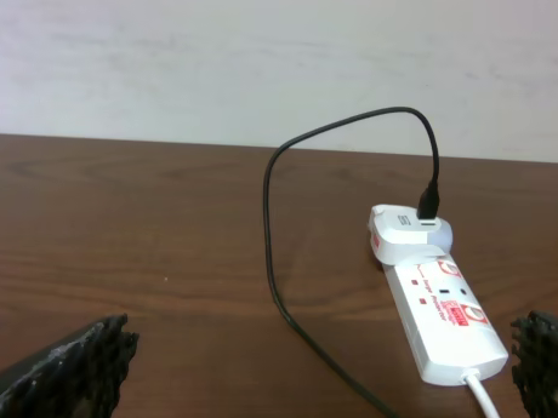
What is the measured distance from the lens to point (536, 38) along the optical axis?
1.725 feet

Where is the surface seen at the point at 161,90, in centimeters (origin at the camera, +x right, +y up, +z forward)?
(-16.5, 17.0, 57.7)

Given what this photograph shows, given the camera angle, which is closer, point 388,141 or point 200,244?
point 200,244

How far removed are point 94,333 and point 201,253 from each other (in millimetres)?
307

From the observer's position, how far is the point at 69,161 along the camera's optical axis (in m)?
0.571

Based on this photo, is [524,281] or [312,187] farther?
[312,187]

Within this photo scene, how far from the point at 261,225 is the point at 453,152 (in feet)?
1.205

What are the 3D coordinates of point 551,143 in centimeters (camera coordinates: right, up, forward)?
(44.8, 10.8, 60.5)

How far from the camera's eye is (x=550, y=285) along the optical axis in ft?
1.169

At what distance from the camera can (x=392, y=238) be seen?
1.097 feet

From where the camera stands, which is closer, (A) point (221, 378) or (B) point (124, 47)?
(A) point (221, 378)

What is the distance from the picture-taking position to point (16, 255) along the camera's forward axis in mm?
393

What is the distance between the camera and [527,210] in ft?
1.571

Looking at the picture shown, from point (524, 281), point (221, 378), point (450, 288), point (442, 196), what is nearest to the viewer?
point (221, 378)

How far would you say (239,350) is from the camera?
11.62 inches

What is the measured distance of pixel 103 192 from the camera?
19.69 inches

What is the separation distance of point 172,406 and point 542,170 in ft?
2.023

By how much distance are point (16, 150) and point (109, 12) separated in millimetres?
241

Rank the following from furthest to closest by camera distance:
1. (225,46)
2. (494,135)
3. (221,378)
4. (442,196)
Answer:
(494,135)
(225,46)
(442,196)
(221,378)

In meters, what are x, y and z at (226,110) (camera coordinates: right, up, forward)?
(-0.076, 0.145, 0.591)

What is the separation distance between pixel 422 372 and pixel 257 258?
0.183m

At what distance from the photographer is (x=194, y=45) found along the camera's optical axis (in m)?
0.545

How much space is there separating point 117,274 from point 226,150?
29.3cm
